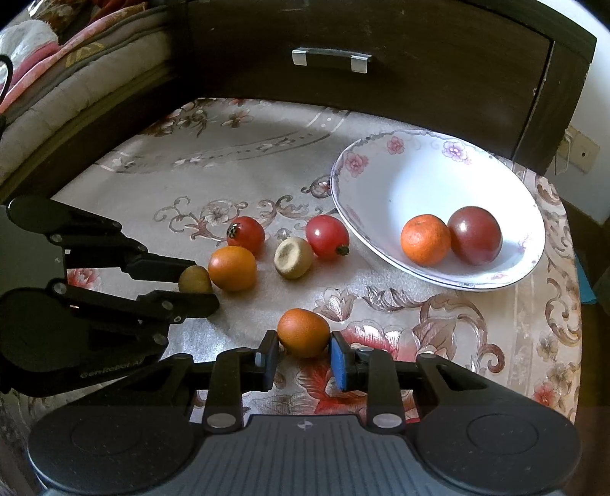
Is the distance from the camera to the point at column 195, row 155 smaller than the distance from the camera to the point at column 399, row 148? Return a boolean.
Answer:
False
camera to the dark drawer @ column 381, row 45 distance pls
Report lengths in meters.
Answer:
0.21
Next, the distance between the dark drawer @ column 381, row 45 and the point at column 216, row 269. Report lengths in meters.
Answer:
0.26
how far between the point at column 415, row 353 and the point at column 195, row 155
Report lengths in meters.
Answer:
0.29
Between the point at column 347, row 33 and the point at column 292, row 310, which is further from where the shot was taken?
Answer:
point at column 347, row 33
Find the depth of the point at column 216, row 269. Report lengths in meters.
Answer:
0.17
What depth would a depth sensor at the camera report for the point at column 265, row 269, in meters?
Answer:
0.20
